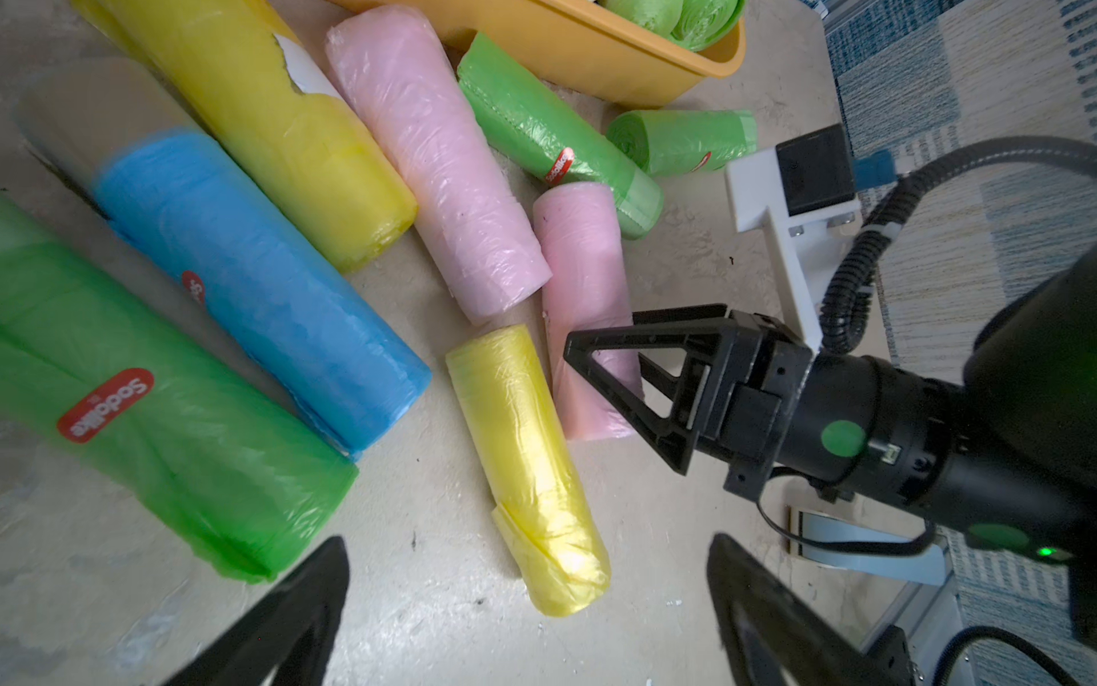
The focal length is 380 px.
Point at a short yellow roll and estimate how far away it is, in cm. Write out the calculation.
Location: (523, 439)
Edges: (479, 336), (577, 611)
Size in pixels = √((577 − 479)² + (611 − 336)²) = 292 px
Real size ≈ 12.8 cm
Depth = focal length × real size ÷ size in pixels = 380 × 12.8 ÷ 292 = 16.7 cm
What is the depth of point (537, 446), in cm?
18.0
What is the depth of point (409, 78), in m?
0.167
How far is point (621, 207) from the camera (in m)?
0.238
